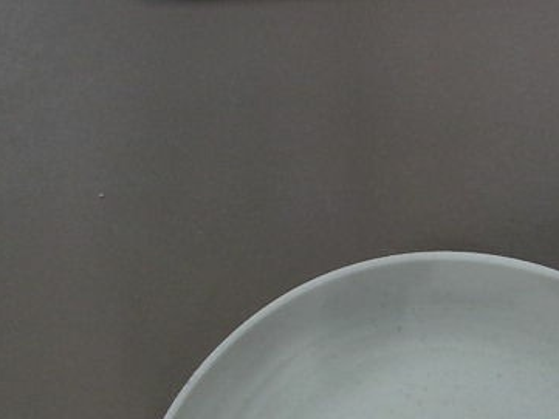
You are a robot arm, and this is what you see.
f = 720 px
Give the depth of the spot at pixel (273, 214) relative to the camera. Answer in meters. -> Roughly 0.271 meters from the viewpoint.
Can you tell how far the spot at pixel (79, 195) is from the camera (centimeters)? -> I'd say 30.3 centimeters.
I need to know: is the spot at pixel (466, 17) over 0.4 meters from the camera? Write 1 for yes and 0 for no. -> 0
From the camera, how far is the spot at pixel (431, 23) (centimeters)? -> Its depth is about 27.1 centimeters.
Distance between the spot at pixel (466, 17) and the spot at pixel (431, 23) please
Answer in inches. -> Just about 0.5 inches.
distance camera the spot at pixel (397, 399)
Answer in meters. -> 0.231 meters, roughly.
